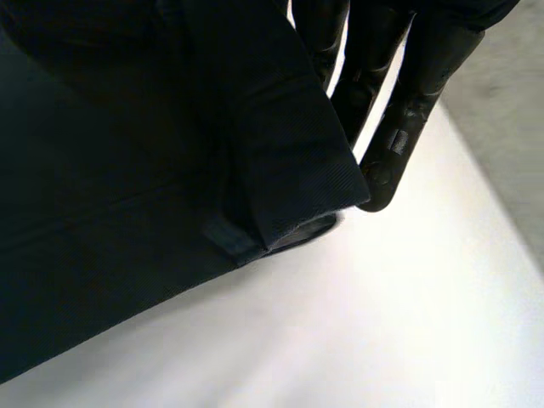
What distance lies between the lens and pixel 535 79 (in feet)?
1.70

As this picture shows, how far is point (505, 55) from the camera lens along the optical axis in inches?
21.07

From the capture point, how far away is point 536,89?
1.705 ft

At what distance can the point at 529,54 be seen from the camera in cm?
51.4

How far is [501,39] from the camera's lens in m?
0.53

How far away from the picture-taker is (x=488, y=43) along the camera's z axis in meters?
0.55

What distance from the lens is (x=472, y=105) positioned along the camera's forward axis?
0.59 m

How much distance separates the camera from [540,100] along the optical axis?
0.52m
